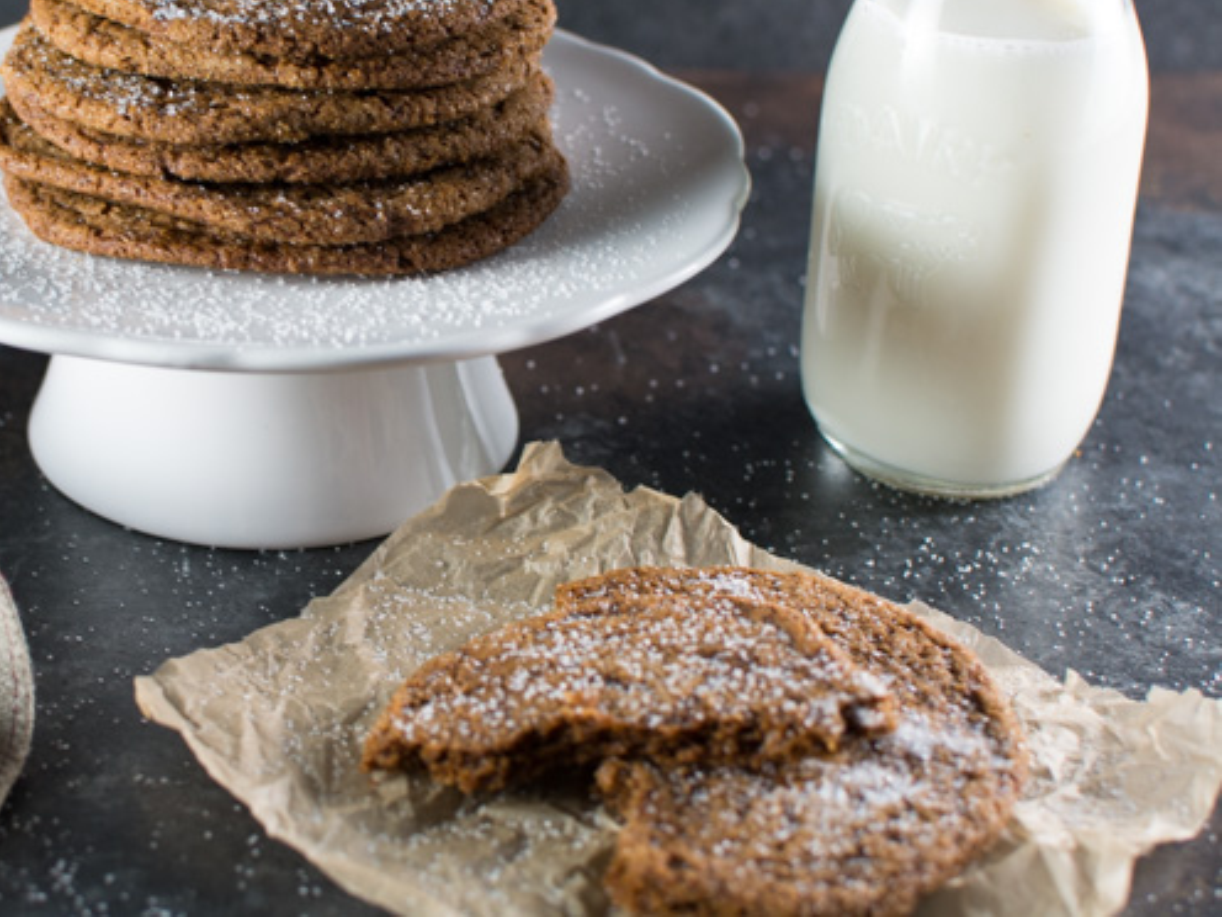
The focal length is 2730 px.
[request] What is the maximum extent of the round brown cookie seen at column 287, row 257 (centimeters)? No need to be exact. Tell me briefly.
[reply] It measures roughly 11 cm.
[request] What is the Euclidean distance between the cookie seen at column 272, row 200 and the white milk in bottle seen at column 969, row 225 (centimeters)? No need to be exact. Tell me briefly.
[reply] Close to 15 cm.
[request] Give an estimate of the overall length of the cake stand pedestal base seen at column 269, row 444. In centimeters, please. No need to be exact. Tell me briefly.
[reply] close to 10 cm
